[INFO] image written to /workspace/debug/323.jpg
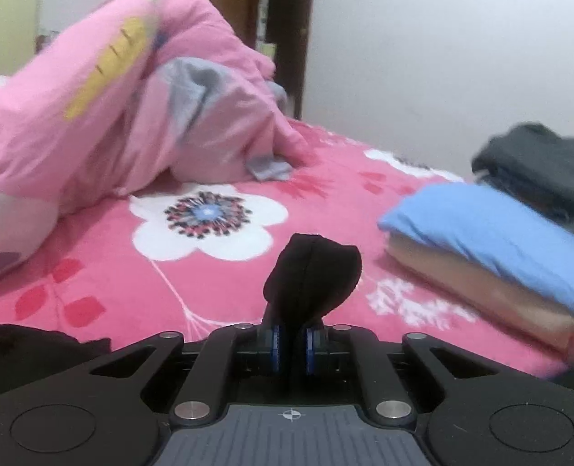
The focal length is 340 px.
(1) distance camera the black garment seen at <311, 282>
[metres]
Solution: Roughly 0.10 m
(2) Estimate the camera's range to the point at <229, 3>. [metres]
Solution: Roughly 2.09 m
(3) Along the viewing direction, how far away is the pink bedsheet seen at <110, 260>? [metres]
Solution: Roughly 0.39 m
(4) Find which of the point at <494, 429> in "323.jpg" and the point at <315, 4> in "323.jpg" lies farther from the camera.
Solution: The point at <315, 4> in "323.jpg"
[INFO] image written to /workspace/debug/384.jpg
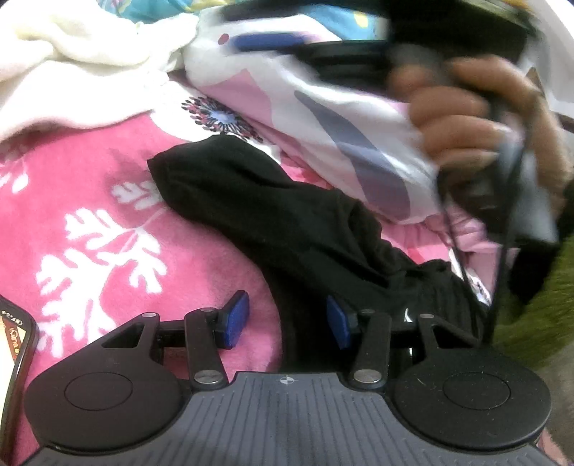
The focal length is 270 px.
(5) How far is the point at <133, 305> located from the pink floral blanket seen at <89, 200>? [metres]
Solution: Roughly 0.08 m
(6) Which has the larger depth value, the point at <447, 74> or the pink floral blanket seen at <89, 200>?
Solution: The pink floral blanket seen at <89, 200>
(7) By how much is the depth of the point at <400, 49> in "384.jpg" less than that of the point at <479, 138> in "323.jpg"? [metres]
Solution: 1.19 m
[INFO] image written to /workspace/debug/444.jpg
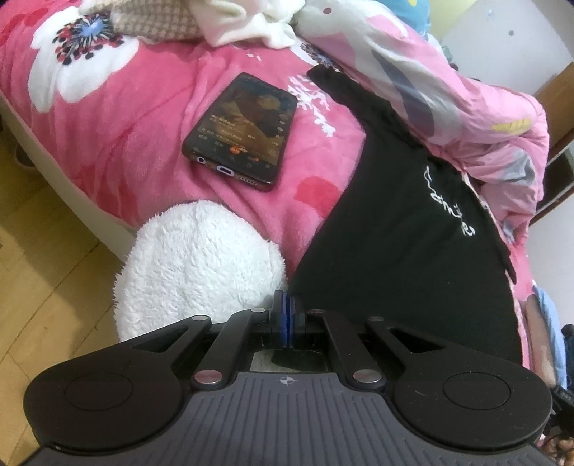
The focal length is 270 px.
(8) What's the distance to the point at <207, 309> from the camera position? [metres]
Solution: Roughly 0.14 m
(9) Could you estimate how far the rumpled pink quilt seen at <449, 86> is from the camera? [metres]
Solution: Roughly 0.44 m
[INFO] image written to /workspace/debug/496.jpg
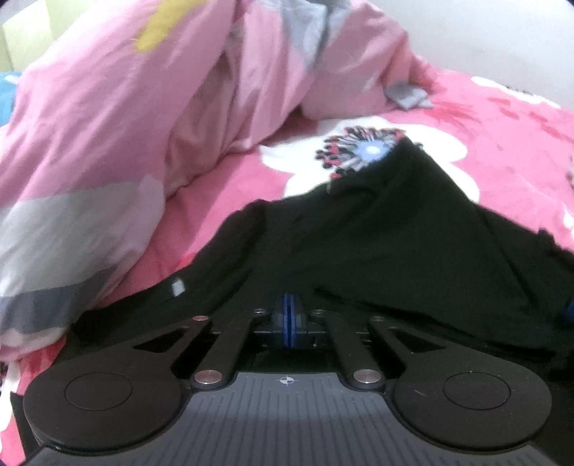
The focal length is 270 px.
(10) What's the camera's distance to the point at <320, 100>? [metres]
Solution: Roughly 0.32 m
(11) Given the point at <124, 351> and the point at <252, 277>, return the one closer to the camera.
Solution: The point at <124, 351>
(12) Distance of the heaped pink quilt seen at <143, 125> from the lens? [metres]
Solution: Roughly 0.17 m
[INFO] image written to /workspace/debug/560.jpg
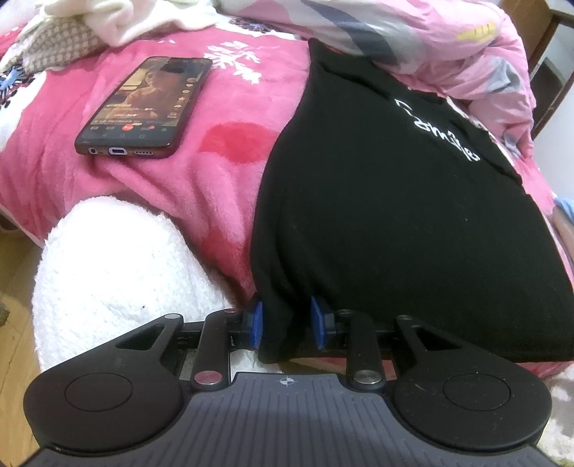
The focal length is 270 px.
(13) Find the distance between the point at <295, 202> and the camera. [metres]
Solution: Roughly 0.16 m
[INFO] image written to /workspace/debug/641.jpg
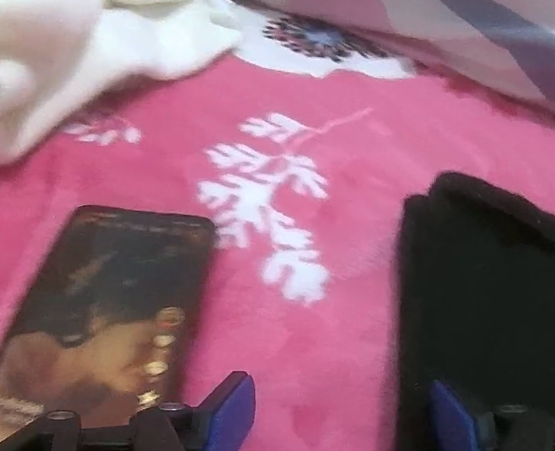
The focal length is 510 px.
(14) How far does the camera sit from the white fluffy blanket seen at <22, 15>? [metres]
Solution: Roughly 0.21 m
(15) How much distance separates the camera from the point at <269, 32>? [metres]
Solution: Roughly 0.52 m
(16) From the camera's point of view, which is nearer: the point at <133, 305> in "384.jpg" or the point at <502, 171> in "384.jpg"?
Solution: The point at <502, 171> in "384.jpg"
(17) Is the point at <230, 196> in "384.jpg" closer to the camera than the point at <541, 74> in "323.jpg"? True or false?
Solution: True
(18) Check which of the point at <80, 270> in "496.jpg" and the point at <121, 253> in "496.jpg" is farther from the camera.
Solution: The point at <121, 253> in "496.jpg"
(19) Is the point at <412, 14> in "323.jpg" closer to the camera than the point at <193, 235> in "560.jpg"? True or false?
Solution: False
